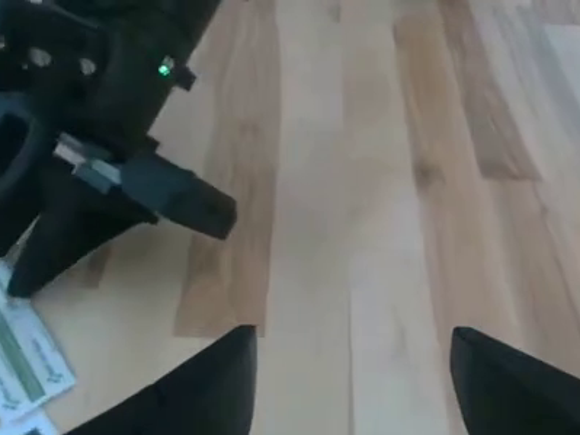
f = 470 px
<question>Because of the pale-green strip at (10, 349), which side of the frame is the safe lane, right or left?</question>
<answer>right</answer>
<question>Which direction of camera yaw, right or left, would bring the pale-green strip closer to the middle of the image?</question>
<answer>left</answer>
